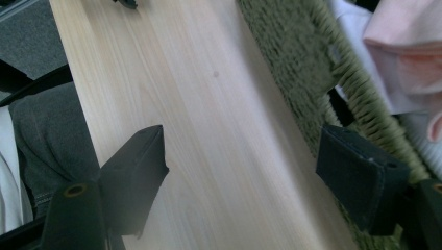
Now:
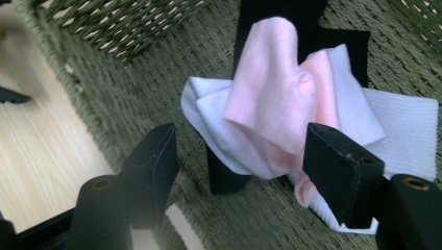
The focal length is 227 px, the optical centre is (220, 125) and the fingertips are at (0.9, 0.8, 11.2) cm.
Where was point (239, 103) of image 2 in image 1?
[387, 24]
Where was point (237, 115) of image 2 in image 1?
[382, 35]
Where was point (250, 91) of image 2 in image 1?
[404, 12]
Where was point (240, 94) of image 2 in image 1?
[389, 15]
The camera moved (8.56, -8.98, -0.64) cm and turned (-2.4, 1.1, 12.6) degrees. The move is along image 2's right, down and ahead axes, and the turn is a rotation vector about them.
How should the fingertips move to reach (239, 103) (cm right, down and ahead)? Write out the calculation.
In image 1: (387, 24)
Lens distortion: small
Corrected for the turn = (387, 24) rotated by (2.4, -1.1, -12.6) degrees = (357, -20)
Shift in y = -20 - 103 = -123 px
Pixels from centre = -20 - 125 = -145 px
Depth = (focal length * move down - pixels from centre * move ahead) / shift = (227 * (-8.98) - (-145) * (-0.64)) / (-123) = (-2038.46 - 92.8) / (-123) = -2131.26 / (-123) = 17.3 cm
Right of the camera = (x - centre x) * depth / focal length = (239 - 220) * 17.3 / 227 = 1.4 cm
Down from the camera = (y - centre y) * depth / focal length = (103 - 125) * 17.3 / 227 = -1.7 cm
From the fingertips = (right, down, depth) - fingertips = (1.4, -1.7, 17.3) - (0.9, 0.8, 11.2) = (0.5, -2.5, 6.1) cm
Is that point where the fingertips would close? no
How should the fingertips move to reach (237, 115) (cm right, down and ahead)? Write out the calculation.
In image 1: (382, 35)
Lens distortion: small
Corrected for the turn = (382, 35) rotated by (2.4, -1.1, -12.6) degrees = (354, -8)
Shift in y = -8 - 115 = -123 px
Pixels from centre = -8 - 125 = -133 px
Depth = (focal length * move down - pixels from centre * move ahead) / shift = (227 * (-8.98) - (-133) * (-0.64)) / (-123) = (-2038.46 - 85.12) / (-123) = -2123.58 / (-123) = 17.3 cm
Right of the camera = (x - centre x) * depth / focal length = (237 - 220) * 17.3 / 227 = 1.3 cm
Down from the camera = (y - centre y) * depth / focal length = (115 - 125) * 17.3 / 227 = -0.8 cm
From the fingertips = (right, down, depth) - fingertips = (1.3, -0.8, 17.3) - (0.9, 0.8, 11.2) = (0.4, -1.6, 6.1) cm
Is that point where the fingertips would close? no
